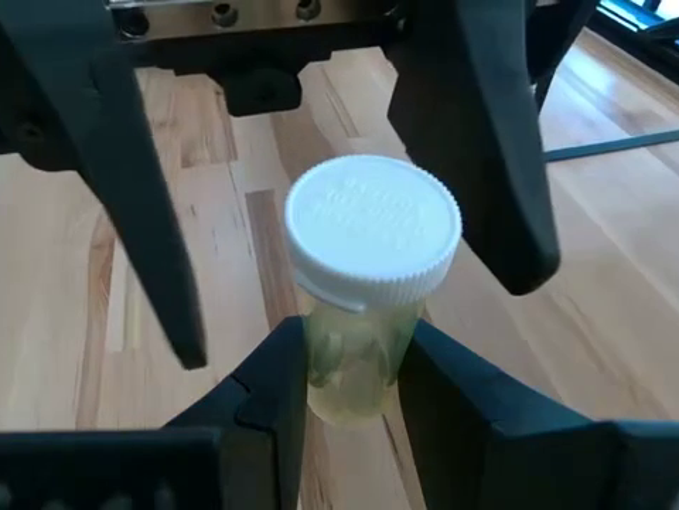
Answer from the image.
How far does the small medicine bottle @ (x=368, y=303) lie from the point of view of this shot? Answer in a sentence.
From the viewpoint of this photo, the small medicine bottle @ (x=368, y=303) is 6.9 cm away.
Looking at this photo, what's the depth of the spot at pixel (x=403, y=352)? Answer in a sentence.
Relative to the camera, the spot at pixel (x=403, y=352) sits at a depth of 9.1 cm.
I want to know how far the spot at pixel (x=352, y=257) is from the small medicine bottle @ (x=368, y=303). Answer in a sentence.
The direct distance between the spot at pixel (x=352, y=257) and the small medicine bottle @ (x=368, y=303) works out to 0.8 cm.
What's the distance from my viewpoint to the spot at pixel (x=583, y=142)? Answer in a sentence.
Looking through the camera, the spot at pixel (x=583, y=142) is about 36.9 cm away.
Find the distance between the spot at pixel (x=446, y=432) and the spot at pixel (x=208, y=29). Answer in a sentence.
The direct distance between the spot at pixel (x=446, y=432) and the spot at pixel (x=208, y=29) works out to 9.5 cm.
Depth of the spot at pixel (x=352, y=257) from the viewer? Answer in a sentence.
The scene depth at the spot at pixel (x=352, y=257) is 6.7 cm.
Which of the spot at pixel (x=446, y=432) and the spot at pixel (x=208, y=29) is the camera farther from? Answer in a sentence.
Looking at the spot at pixel (x=446, y=432) and the spot at pixel (x=208, y=29), the one further back is the spot at pixel (x=208, y=29).
